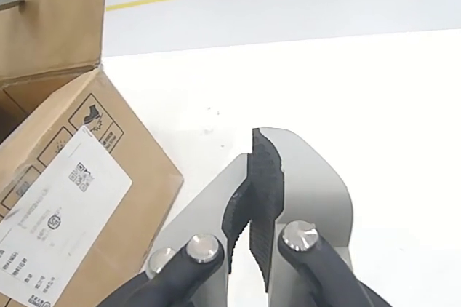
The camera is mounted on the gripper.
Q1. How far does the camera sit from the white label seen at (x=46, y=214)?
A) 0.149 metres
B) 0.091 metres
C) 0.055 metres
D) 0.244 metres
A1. D

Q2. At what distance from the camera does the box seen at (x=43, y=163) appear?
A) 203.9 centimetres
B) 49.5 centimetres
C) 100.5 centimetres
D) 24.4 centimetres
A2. D

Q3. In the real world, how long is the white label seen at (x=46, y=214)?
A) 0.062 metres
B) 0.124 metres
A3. B

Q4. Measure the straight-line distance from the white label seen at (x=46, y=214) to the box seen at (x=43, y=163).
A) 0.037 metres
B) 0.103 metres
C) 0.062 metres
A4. A

